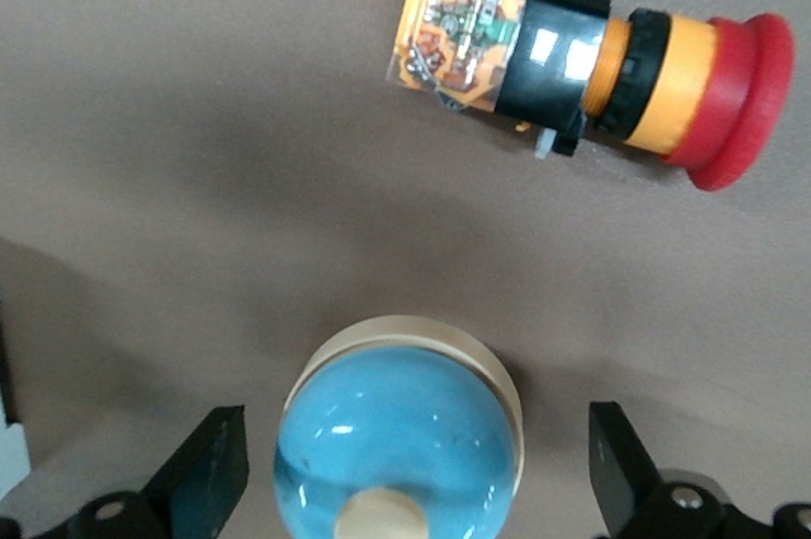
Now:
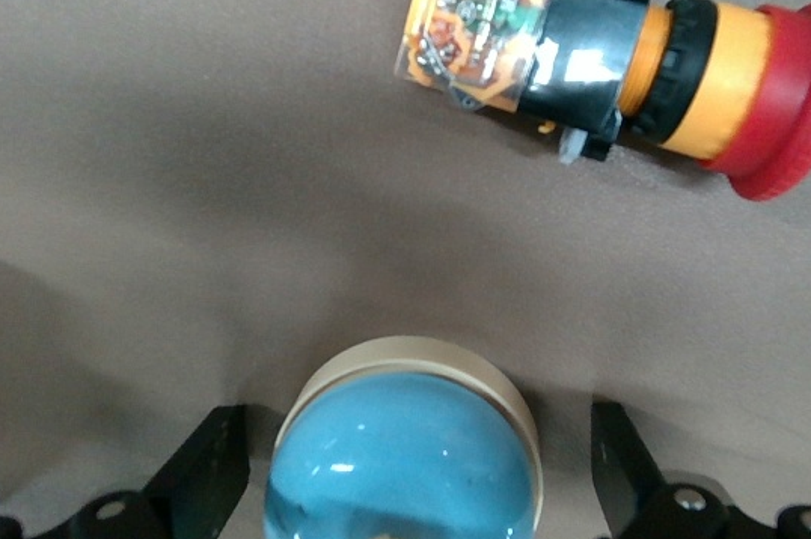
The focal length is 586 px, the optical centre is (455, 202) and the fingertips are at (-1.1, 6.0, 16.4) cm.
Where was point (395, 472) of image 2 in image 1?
[389, 434]
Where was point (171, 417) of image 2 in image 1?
[188, 391]
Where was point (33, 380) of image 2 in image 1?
[63, 357]
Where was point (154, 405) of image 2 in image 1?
[173, 380]
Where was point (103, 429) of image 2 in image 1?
[127, 403]
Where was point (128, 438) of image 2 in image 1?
[151, 411]
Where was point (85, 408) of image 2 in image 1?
[111, 384]
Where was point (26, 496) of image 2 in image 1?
[59, 462]
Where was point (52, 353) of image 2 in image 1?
[79, 332]
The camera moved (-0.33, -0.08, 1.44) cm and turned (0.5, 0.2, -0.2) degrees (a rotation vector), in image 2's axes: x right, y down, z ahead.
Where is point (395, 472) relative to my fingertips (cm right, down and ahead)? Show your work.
Match in image 1: (389, 434)
Lens distortion: small
With the camera's turn undone = (389, 434) rotated by (-0.5, -0.2, 0.2) degrees = (386, 440)
Disparity in y = 440 - 472 = -32 px
Pixels from centre = 440 - 202 = 238 px
Depth = (focal length × move down - pixels from centre × move ahead) / disparity = (586 × (-0.08) - 238 × 1.44) / (-32) = (-46.88 - 342.72) / (-32) = -389.6 / (-32) = 12.2 cm
Right of the camera = (x - centre x) × depth / focal length = (395 - 455) × 12.2 / 586 = -1.2 cm
Down from the camera = (y - centre y) × depth / focal length = (472 - 202) × 12.2 / 586 = 5.6 cm
Offset = (right, down, depth) - fingertips = (-1.2, 5.6, 12.2) - (-1.1, 6.0, 16.4) = (-0.1, -0.4, -4.2) cm
Between the fingers? maybe
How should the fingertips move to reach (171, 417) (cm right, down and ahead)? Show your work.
Match in image 1: (188, 391)
Lens distortion: small
With the camera's turn undone = (188, 391) rotated by (-0.5, -0.2, 0.2) degrees = (184, 396)
Disparity in y = 396 - 417 = -21 px
Pixels from centre = 396 - 202 = 194 px
Depth = (focal length × move down - pixels from centre × move ahead) / disparity = (586 × (-0.08) - 194 × 1.44) / (-21) = (-46.88 - 279.36) / (-21) = -326.24 / (-21) = 15.5 cm
Right of the camera = (x - centre x) × depth / focal length = (171 - 455) × 15.5 / 586 = -7.5 cm
Down from the camera = (y - centre y) × depth / focal length = (417 - 202) × 15.5 / 586 = 5.7 cm
Offset = (right, down, depth) - fingertips = (-7.5, 5.7, 15.5) - (-1.1, 6.0, 16.4) = (-6.4, -0.3, -0.9) cm
Between the fingers? no
